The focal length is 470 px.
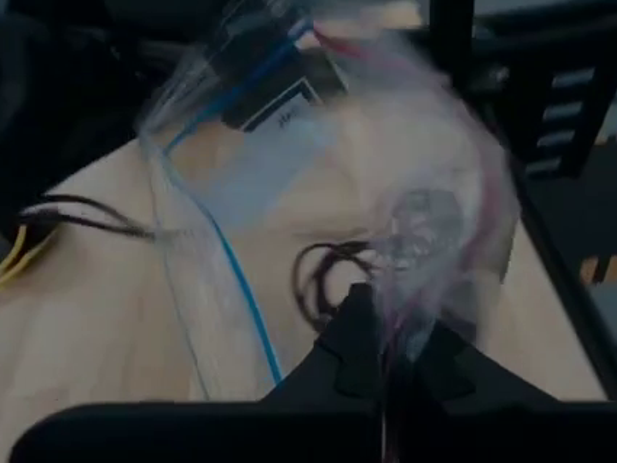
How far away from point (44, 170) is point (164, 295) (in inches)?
7.74

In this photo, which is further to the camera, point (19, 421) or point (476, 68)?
point (476, 68)

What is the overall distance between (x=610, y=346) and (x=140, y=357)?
30.2 cm

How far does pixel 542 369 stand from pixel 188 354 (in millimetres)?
225

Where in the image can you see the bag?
(352,148)

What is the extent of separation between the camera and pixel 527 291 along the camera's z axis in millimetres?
303

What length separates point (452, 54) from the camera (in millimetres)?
460

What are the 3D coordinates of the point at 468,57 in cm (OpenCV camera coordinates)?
(16.2, -17.6, 46.1)

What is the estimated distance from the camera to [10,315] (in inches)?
14.89

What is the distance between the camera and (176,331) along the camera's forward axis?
0.338 meters

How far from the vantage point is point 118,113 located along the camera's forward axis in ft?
0.614

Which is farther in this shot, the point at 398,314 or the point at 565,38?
the point at 565,38

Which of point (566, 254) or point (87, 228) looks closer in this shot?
point (566, 254)

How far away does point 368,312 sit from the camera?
0.293 ft

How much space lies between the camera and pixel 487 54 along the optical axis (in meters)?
0.460

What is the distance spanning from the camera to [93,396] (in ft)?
1.043

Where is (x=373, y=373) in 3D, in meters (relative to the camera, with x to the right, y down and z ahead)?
(0.009, 0.020, 0.066)

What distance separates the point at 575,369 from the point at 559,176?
1.299 ft
